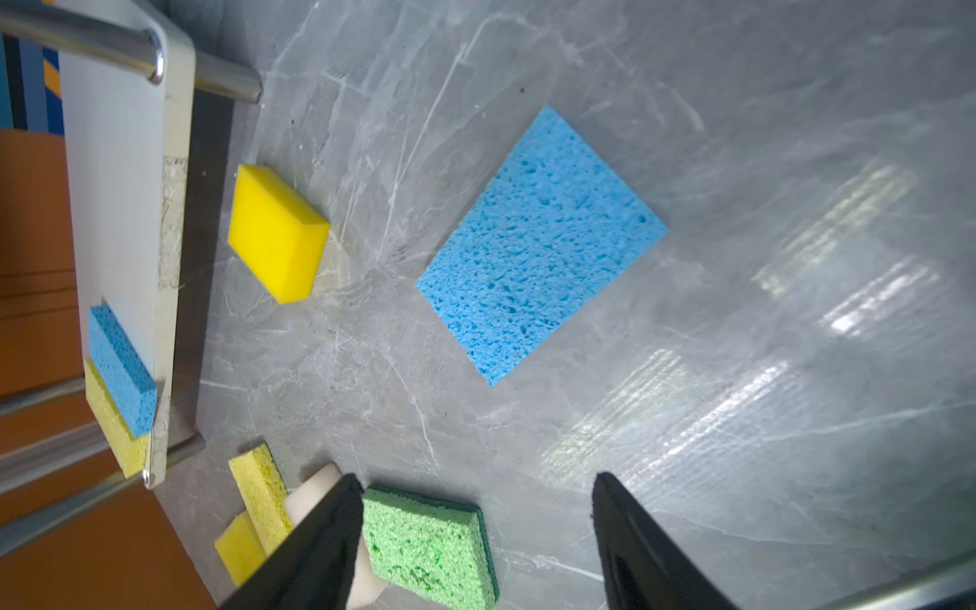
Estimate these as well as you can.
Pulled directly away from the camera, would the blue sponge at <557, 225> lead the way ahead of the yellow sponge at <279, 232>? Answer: No
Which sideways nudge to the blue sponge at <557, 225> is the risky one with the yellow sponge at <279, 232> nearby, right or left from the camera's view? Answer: Left
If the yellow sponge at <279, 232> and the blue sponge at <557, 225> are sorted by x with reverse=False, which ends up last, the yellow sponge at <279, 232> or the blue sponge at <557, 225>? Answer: The blue sponge
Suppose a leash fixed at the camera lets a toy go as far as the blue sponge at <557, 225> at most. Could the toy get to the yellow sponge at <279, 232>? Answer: No
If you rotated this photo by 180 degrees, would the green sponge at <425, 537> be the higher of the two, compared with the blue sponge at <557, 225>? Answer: Yes
